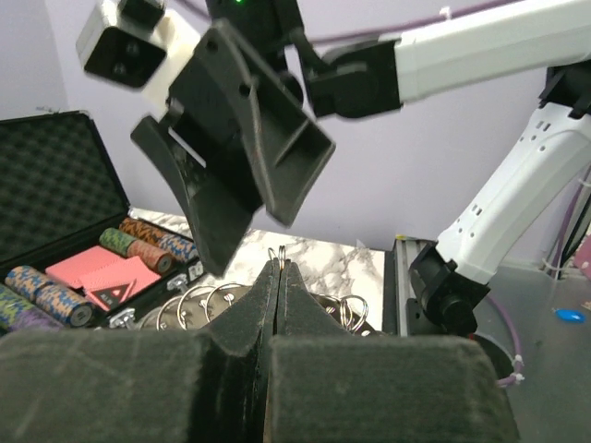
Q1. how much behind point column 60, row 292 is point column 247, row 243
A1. 0.237 m.

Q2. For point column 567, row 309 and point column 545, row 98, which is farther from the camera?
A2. Point column 567, row 309.

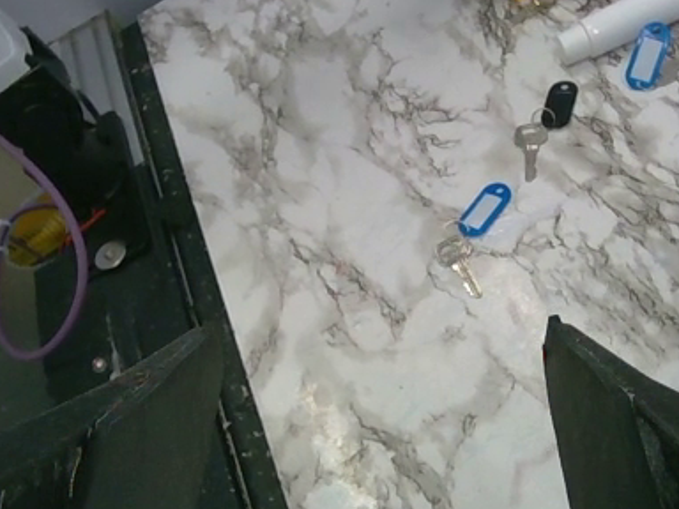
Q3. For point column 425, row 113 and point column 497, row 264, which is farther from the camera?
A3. Point column 425, row 113.

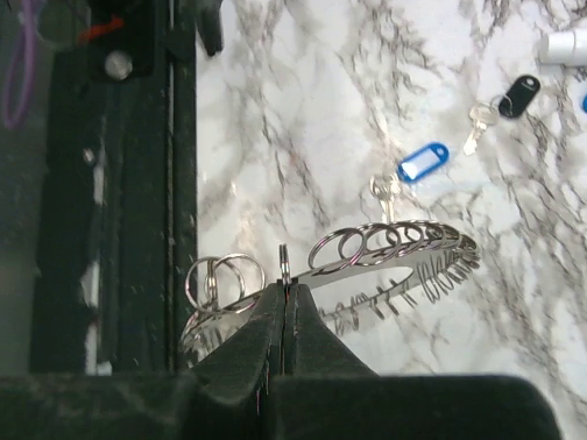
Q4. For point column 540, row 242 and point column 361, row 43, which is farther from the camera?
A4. Point column 361, row 43.

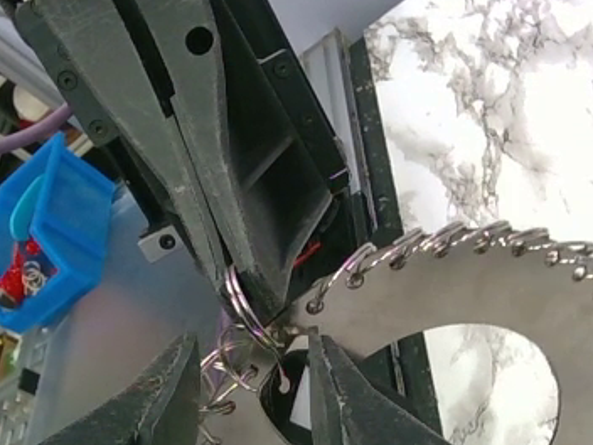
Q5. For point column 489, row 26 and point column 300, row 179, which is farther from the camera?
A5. Point column 489, row 26.

